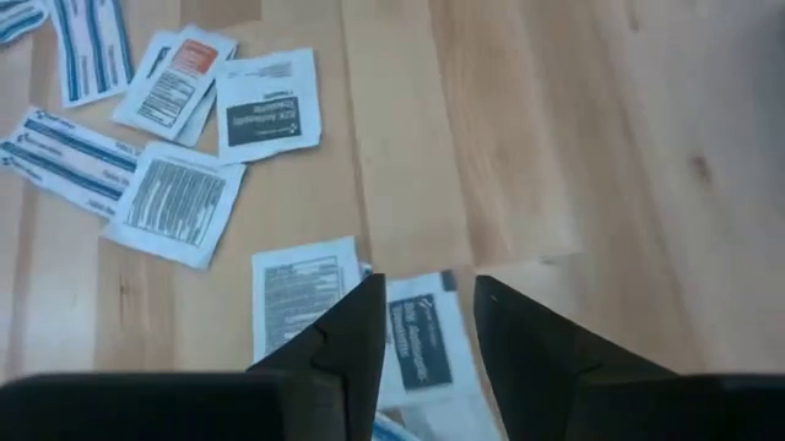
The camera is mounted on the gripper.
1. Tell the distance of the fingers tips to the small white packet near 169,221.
~14.0cm
